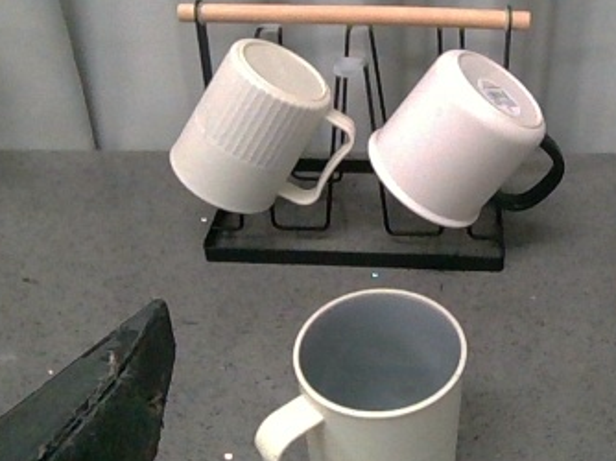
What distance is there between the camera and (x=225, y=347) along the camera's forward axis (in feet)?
1.641

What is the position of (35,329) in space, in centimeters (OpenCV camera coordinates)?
(-18.0, 6.5, 52.7)

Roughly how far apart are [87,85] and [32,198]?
0.118 m

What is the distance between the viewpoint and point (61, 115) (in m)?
0.708

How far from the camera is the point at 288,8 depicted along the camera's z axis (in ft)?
1.679

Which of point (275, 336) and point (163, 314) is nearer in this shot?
point (163, 314)

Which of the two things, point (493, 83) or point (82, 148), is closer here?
point (493, 83)

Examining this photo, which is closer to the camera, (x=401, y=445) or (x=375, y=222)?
(x=401, y=445)

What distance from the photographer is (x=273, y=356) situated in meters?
0.489

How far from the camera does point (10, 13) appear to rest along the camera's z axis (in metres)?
0.641

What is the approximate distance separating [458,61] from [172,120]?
331 millimetres

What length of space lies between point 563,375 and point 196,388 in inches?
8.96

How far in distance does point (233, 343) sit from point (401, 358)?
13.3 centimetres

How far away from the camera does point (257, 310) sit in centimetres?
52.6

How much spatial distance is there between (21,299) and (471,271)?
32.2 centimetres

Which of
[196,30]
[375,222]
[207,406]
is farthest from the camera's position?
[375,222]

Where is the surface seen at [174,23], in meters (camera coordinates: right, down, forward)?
(-0.114, -0.179, 0.637)

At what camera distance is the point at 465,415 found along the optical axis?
0.438 meters

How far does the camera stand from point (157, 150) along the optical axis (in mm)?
714

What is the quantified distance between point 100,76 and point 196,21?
203 mm

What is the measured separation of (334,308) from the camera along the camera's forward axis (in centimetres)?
37.9

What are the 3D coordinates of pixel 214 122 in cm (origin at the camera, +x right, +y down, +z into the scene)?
(-6.0, -7.1, 48.5)

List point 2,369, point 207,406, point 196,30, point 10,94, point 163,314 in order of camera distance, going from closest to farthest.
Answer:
1. point 163,314
2. point 207,406
3. point 2,369
4. point 196,30
5. point 10,94
